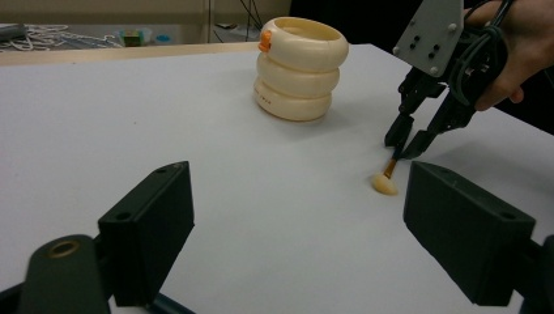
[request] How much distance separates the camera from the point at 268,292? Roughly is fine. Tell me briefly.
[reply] The point at 268,292 is at a depth of 19 centimetres.
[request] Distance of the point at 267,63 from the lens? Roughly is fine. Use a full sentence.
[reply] The camera's distance to the point at 267,63 comes out to 32 centimetres.
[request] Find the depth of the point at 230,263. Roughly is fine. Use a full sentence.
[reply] Relative to the camera, the point at 230,263 sits at a depth of 20 centimetres.
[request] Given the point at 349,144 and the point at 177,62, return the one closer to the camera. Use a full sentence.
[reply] In the comparison between the point at 349,144 and the point at 177,62, the closer to the camera is the point at 349,144.
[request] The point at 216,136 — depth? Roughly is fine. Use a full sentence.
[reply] The point at 216,136 appears at a camera distance of 30 centimetres.
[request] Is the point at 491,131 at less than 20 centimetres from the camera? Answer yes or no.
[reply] No.
